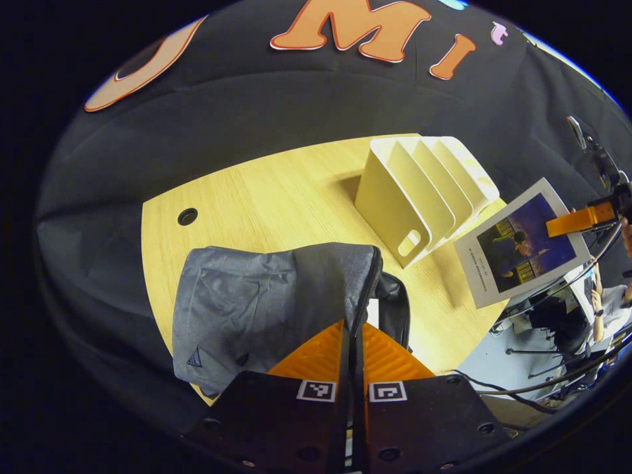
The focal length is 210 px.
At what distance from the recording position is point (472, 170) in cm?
45.4

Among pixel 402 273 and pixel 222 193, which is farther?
pixel 222 193

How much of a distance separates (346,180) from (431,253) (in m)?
0.324

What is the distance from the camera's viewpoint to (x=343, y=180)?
0.571 meters

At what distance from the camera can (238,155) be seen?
53.9 cm

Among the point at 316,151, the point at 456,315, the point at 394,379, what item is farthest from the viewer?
the point at 316,151

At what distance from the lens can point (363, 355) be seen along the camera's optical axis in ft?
0.305

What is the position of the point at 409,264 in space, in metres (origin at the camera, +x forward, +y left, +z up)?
(0.423, -0.203, -0.068)

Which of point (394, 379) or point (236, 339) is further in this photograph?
point (236, 339)

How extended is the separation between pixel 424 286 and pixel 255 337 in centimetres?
36.1

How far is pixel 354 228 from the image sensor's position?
1.564 ft

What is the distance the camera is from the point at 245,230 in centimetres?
44.9

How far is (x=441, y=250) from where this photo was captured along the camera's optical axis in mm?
462

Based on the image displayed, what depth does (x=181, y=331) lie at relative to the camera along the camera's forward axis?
0.933 feet

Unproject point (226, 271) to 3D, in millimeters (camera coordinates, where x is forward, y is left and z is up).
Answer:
(368, 171, -72)

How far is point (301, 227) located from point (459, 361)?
496 mm

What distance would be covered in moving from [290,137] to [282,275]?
45.8cm
